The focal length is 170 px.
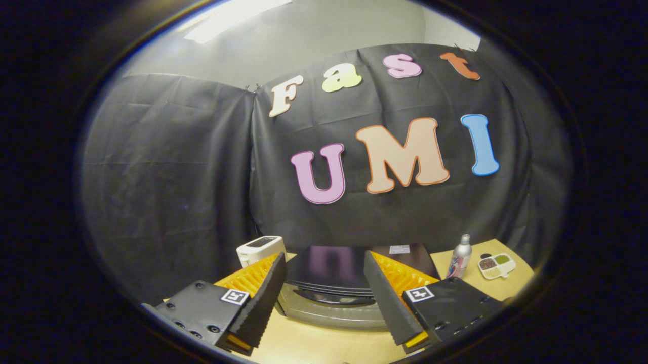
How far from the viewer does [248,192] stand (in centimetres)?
92.6

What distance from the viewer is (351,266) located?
12.44 inches

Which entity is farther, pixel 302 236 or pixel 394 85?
pixel 302 236

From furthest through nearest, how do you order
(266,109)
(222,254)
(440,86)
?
(266,109)
(222,254)
(440,86)

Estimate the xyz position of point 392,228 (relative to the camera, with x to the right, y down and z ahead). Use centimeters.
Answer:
(27.3, 19.5, 64.8)

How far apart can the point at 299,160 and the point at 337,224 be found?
16.16 inches

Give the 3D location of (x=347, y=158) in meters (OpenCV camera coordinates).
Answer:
(0.084, -0.148, 0.705)

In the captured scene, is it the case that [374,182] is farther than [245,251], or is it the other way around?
[374,182]

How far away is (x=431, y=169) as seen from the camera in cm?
55.7

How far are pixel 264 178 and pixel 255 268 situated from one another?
0.874 metres

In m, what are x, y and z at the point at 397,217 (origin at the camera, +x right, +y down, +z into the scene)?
(0.289, 0.138, 0.637)

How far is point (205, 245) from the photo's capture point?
0.620 metres

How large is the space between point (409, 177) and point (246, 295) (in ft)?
2.164

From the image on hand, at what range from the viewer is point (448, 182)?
0.535 meters

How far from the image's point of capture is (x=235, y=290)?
0.064 metres

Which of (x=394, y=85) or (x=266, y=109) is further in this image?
(x=266, y=109)

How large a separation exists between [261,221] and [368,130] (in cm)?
83.8

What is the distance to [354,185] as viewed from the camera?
71.1cm

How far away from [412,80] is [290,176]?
0.849 metres

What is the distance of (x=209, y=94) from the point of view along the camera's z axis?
0.680m

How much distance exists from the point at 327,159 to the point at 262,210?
0.521 meters

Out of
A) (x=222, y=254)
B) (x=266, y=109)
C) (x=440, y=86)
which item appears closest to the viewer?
(x=440, y=86)

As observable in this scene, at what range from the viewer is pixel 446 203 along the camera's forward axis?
54.5 centimetres
